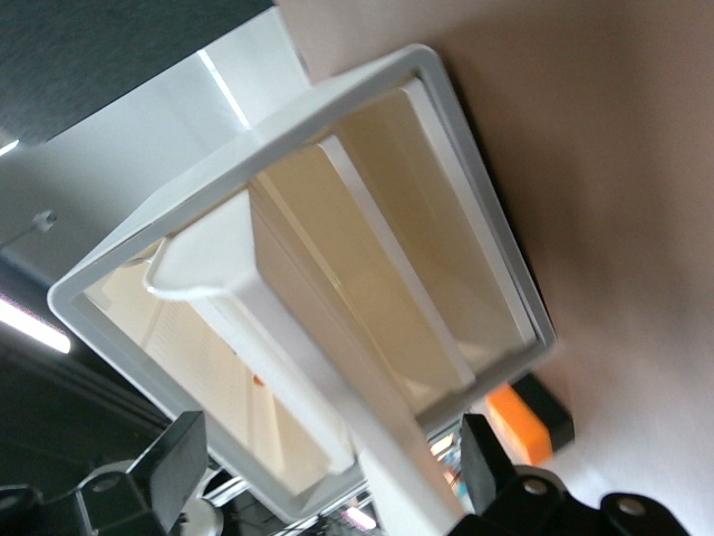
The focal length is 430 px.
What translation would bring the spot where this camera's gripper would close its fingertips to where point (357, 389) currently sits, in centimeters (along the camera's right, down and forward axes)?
(0.9, -1.3, 1.8)

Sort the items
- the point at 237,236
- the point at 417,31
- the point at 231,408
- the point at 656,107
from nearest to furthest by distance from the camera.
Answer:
1. the point at 656,107
2. the point at 237,236
3. the point at 417,31
4. the point at 231,408

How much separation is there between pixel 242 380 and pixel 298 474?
10.2cm

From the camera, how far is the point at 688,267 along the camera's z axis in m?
0.193

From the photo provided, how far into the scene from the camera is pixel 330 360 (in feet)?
0.566

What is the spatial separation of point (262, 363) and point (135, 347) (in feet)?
0.297

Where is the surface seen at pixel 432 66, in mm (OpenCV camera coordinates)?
(46, -132, 275)

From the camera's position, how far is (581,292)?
296 millimetres

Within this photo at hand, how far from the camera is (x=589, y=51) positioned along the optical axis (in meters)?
0.176

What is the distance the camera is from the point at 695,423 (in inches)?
10.22

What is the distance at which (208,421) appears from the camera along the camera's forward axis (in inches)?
13.14

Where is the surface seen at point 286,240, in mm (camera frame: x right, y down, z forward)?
(-47, -20, 272)

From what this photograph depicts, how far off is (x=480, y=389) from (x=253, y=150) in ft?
0.916

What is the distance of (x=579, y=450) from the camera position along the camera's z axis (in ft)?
1.694

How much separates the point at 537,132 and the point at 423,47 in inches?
3.59

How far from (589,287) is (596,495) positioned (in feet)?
1.384

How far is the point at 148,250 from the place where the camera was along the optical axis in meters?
0.278

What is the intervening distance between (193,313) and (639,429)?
15.66 inches

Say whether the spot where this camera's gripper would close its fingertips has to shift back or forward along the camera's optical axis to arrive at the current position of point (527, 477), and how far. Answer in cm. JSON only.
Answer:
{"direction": "back", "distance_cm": 5.7}

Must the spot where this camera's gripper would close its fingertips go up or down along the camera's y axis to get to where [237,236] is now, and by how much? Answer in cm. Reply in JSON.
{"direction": "up", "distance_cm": 7.9}

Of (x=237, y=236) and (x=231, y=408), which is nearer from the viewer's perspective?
(x=237, y=236)

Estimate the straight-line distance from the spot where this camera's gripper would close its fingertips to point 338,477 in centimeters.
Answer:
26.2

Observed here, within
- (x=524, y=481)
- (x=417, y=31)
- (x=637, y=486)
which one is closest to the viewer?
(x=524, y=481)

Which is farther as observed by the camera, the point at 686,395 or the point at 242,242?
the point at 686,395

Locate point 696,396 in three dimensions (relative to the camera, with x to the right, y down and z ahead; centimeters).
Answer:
(19.1, 7.0, 24.3)

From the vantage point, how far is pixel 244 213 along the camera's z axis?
0.742 feet

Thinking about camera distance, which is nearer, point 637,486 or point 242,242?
point 242,242
